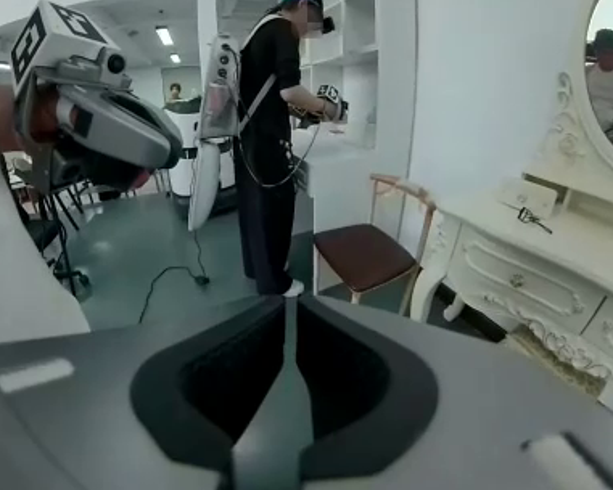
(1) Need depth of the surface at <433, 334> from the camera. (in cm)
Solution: The estimated depth of the surface at <433, 334> from the camera is 8.0 cm.
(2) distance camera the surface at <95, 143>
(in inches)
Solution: In this image, the depth of the surface at <95, 143> is roughly 4.7 in.
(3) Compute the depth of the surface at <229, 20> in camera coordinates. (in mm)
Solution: Along the camera's viewing axis, the surface at <229, 20> is 2804 mm out.
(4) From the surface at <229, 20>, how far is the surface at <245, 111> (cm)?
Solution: Taking depth into account, the surface at <229, 20> and the surface at <245, 111> are 380.5 cm apart.
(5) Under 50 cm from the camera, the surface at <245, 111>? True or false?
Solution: False.
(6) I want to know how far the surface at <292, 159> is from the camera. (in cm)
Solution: Measured from the camera, the surface at <292, 159> is 105.2 cm away.
